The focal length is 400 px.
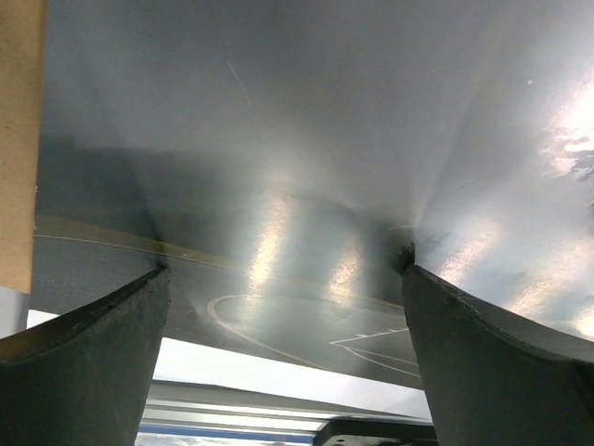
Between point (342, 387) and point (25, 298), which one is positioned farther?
point (342, 387)

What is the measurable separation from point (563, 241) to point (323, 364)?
126mm

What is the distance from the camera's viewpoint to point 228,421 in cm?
28.0

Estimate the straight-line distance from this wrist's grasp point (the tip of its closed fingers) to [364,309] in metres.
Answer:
0.04

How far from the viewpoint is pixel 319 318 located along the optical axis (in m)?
0.18

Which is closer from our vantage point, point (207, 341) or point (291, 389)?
point (207, 341)

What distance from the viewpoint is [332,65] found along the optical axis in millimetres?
93

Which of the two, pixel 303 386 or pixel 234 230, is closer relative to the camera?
pixel 234 230

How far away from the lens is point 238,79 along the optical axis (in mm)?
95

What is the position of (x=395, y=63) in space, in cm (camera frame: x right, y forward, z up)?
(2.3, 9.3, 3.7)

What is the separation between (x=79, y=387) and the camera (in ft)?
0.28

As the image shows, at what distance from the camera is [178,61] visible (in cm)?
9.2

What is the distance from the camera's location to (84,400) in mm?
86

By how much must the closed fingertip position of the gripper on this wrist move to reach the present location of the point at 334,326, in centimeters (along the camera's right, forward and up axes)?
(2.2, 3.3, -2.8)

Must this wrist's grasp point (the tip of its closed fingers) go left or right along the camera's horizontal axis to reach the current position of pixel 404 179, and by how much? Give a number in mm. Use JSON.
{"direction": "right", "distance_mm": 37}

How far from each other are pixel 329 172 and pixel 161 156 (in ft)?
0.16

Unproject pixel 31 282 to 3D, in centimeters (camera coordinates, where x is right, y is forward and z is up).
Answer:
(-10.4, 15.3, -2.3)

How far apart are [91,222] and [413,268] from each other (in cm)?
10.9

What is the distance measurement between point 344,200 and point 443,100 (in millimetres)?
40

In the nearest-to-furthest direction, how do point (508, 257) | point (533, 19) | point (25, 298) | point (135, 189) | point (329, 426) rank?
point (533, 19) → point (135, 189) → point (508, 257) → point (25, 298) → point (329, 426)

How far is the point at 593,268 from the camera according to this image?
15.3cm

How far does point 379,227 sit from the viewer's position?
0.13m

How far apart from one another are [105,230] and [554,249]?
158mm

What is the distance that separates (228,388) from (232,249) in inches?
5.31

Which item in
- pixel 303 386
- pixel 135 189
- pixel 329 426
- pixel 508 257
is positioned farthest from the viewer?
pixel 329 426

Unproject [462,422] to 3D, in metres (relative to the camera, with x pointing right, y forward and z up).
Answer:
(0.041, 0.099, -0.049)

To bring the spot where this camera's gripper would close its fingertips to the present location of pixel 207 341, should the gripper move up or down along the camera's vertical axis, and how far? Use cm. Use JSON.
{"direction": "down", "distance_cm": 3.7}
